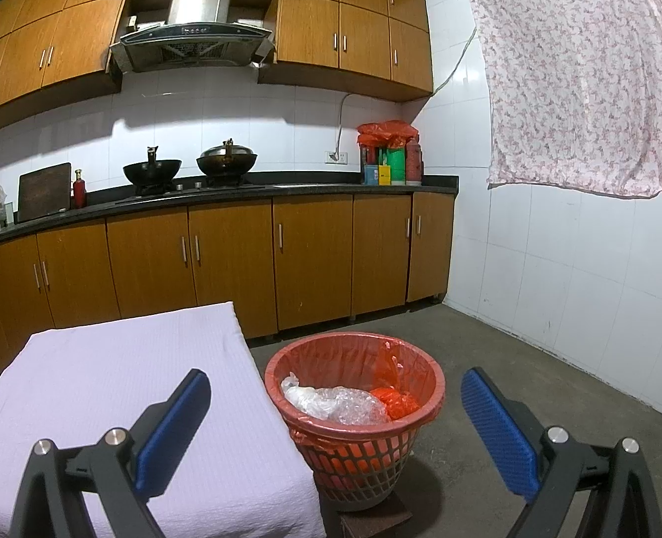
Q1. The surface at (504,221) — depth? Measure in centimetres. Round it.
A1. Approximately 147 centimetres.

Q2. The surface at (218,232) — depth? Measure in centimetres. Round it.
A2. Approximately 124 centimetres.

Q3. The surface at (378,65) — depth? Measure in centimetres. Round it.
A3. Approximately 156 centimetres.

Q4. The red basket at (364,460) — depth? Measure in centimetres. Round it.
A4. Approximately 36 centimetres.

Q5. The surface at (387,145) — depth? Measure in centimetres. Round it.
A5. Approximately 187 centimetres.

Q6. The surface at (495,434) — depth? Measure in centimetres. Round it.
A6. Approximately 8 centimetres.

